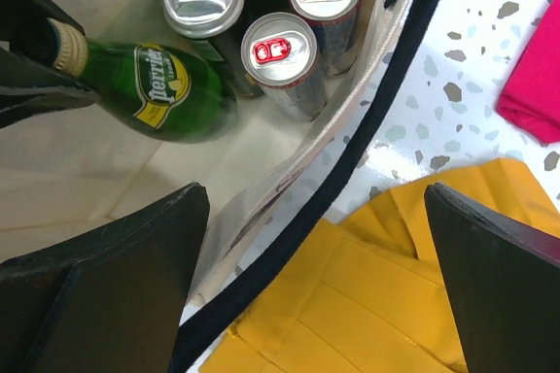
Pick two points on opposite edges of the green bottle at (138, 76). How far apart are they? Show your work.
Real span ≈ 5.0 cm
Edges: (127, 124), (147, 44)
Span in pixels = √((147 - 127)² + (124 - 44)²) = 82 px
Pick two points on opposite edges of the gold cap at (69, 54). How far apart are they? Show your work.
Real span ≈ 2.3 cm
Edges: (67, 24), (72, 75)
Span in pixels = √((72 - 67)² + (75 - 24)²) = 51 px
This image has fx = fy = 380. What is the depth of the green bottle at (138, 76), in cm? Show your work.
Depth = focal length · real span / span in pixels = 380 · 5.0 / 82 = 23.2 cm
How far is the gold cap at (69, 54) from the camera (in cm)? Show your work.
Depth = focal length · real span / span in pixels = 380 · 2.3 / 51 = 17.1 cm
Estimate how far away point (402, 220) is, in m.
0.340
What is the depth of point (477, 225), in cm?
10.2
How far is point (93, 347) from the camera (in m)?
0.076
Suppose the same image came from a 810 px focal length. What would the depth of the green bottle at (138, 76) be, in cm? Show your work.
Depth = focal length · real span / span in pixels = 810 · 5.0 / 82 = 49.4 cm
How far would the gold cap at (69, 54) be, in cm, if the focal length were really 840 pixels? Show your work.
Depth = focal length · real span / span in pixels = 840 · 2.3 / 51 = 37.9 cm
